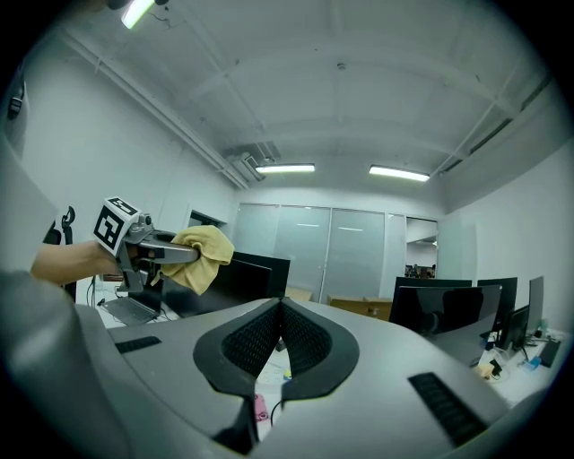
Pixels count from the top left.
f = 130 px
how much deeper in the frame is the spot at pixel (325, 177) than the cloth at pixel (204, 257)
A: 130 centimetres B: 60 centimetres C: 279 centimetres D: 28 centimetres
C: 279 centimetres
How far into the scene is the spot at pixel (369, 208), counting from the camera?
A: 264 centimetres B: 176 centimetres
A: 264 centimetres
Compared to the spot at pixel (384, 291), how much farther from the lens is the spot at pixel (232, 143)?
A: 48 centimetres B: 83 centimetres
A: 48 centimetres
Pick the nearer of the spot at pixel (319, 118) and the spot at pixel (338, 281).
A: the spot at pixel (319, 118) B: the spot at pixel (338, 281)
A: the spot at pixel (319, 118)
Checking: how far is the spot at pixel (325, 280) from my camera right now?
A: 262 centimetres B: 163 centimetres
A: 262 centimetres
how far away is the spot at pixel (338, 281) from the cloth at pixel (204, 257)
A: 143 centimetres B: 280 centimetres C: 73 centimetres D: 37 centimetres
B: 280 centimetres
